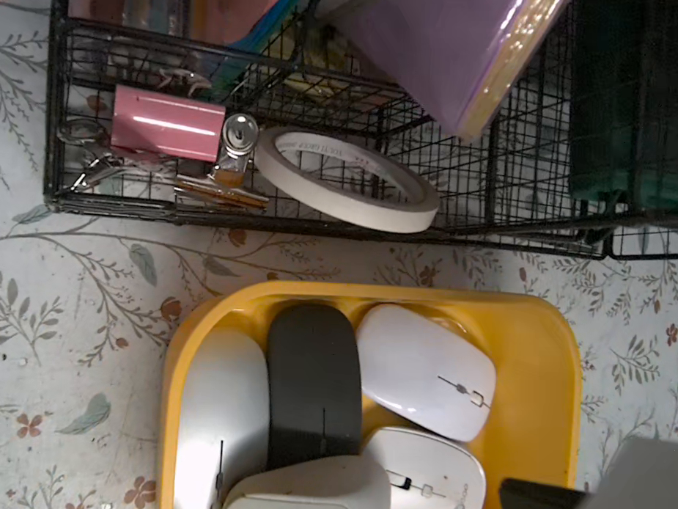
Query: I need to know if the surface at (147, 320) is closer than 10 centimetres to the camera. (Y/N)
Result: N
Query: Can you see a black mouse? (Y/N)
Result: Y
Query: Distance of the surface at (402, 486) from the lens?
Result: approximately 30.0 centimetres
